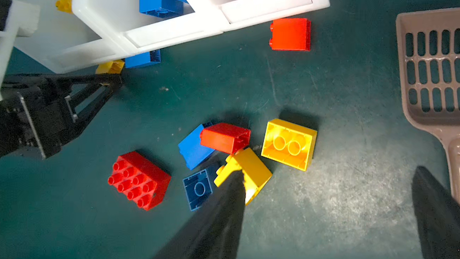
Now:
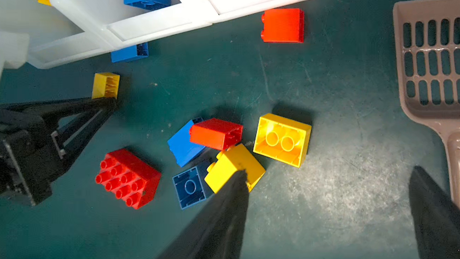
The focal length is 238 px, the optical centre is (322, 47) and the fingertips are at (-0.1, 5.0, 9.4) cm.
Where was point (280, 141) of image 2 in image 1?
[287, 146]
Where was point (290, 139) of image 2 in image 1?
[296, 143]
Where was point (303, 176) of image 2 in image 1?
[309, 180]
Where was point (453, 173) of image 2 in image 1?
[453, 178]
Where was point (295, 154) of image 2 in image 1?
[301, 158]
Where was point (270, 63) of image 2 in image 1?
[277, 70]
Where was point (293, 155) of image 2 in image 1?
[300, 159]
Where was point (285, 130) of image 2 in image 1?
[292, 135]
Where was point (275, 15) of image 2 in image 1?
[283, 24]
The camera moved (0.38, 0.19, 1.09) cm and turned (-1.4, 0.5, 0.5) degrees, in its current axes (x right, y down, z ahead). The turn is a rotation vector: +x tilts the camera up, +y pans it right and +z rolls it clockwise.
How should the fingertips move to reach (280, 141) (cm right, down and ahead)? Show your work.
Same point in image 1: (287, 146)
Lens distortion: small
Without the rotation = (287, 146) rotated by (1.4, -0.5, -0.5) degrees = (286, 140)
Parallax in x = 286 - 280 = 6 px, too small to triangulate
Estimated depth: about 22.5 cm
Right of the camera: about -4.0 cm
Down from the camera: about 8.3 cm
Offset = (right, down, depth) - fingertips = (-4.0, 8.3, 22.5) - (-0.1, 5.0, 9.4) = (-3.9, 3.3, 13.1) cm
Would closing now pinch that exact spot? no
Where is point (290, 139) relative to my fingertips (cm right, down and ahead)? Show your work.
Same point in image 1: (296, 143)
Lens distortion: small
Without the rotation = (296, 143) rotated by (1.4, -0.5, -0.5) degrees = (295, 137)
Parallax in x = 295 - 290 = 5 px, too small to triangulate
Estimated depth: about 22.5 cm
Right of the camera: about -3.1 cm
Down from the camera: about 8.1 cm
Offset = (right, down, depth) - fingertips = (-3.1, 8.1, 22.5) - (-0.1, 5.0, 9.4) = (-3.0, 3.1, 13.1) cm
Would closing now pinch that exact spot? no
